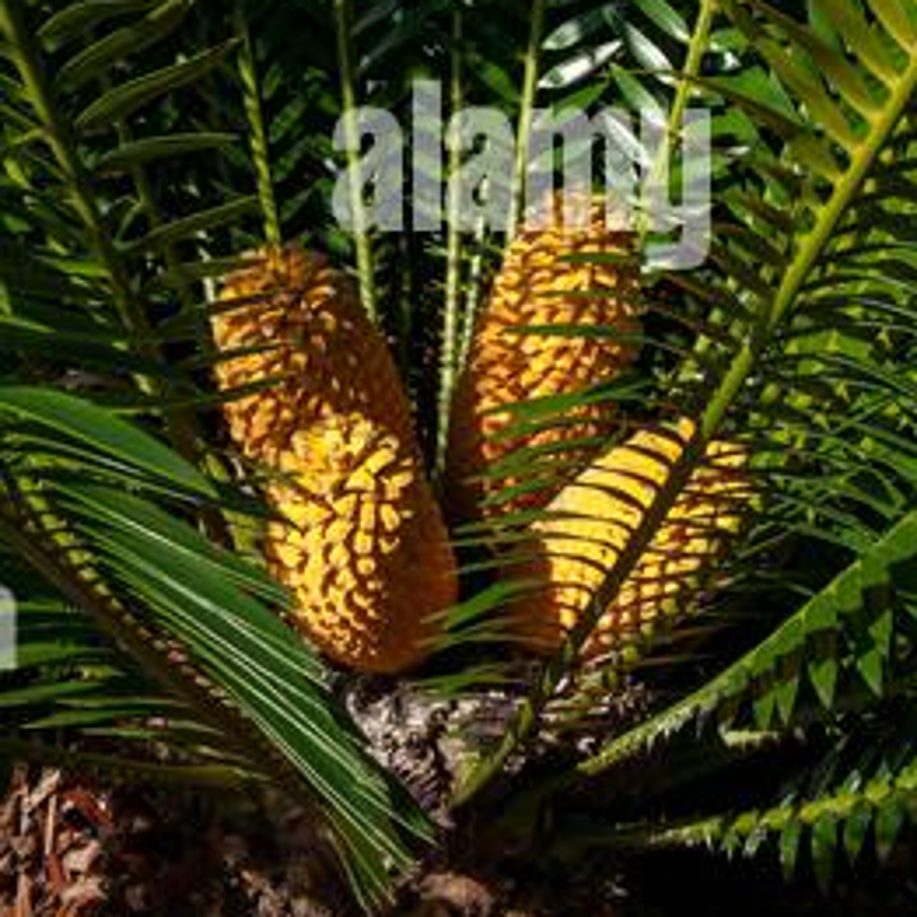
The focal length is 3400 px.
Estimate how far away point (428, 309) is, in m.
3.893
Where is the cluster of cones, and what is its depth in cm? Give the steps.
Location: (495, 449)
Opposite edges: (229, 407), (747, 498)
Apparent size = √((747 - 229)² + (498 - 407)²) = 526 px
Real size ≈ 52.6 cm
Distance = focal length · real size / apparent size = 3400 · 52.6 / 526 = 340.0 cm
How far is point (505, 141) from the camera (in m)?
3.777
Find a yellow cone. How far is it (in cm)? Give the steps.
Location: (544, 358)
Opposite edges: (474, 516), (600, 204)
Apparent size = √((600 - 474)² + (516 - 204)²) = 336 px
Real size ≈ 34.9 cm
Distance = focal length · real size / apparent size = 3400 · 34.9 / 336 = 353.2 cm
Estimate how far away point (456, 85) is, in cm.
377.7
